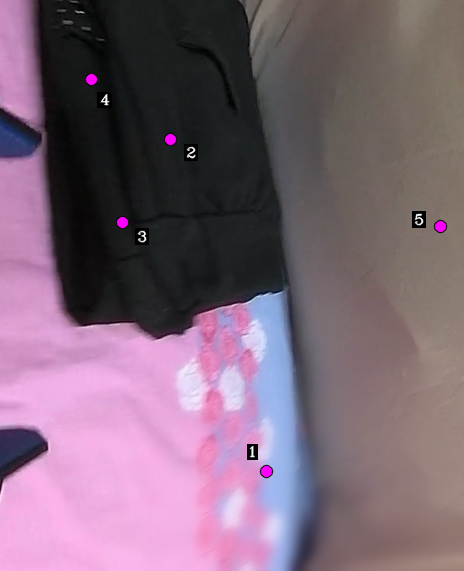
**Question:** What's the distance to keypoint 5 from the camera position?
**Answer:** 35.1 centimeters.

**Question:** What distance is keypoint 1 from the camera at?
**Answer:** 39.9 centimeters.

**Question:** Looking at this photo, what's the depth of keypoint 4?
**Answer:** 18.1 centimeters.

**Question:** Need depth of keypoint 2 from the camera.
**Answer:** 19.6 centimeters.

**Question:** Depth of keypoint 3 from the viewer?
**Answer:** 18.5 centimeters.

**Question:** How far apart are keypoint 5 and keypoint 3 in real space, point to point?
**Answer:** 28.2 centimeters.

